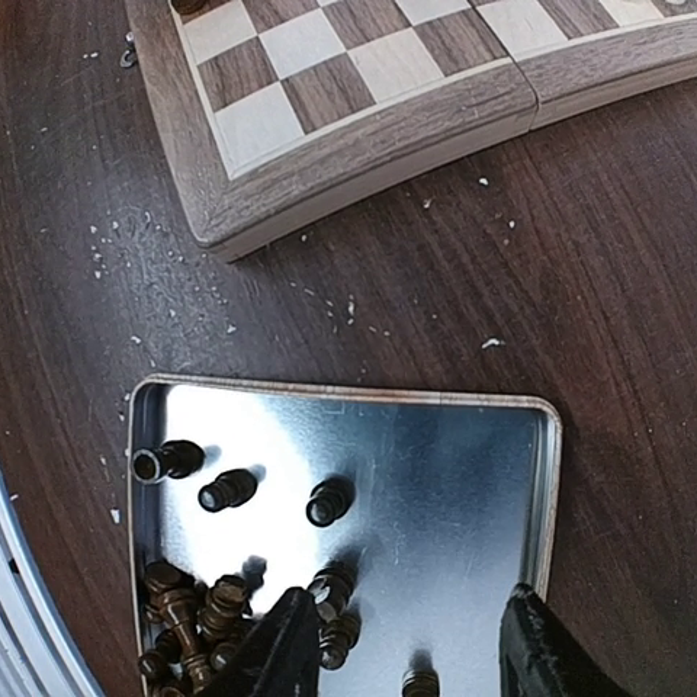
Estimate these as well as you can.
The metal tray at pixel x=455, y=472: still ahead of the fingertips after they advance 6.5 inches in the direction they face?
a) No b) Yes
a
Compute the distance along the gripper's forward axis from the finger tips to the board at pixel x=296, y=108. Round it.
5 inches
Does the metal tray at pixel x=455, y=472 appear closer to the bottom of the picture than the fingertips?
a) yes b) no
b
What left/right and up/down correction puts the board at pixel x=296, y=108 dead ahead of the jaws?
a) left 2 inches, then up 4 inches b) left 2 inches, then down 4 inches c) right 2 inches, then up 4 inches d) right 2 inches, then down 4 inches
a
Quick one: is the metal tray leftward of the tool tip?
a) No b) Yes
a
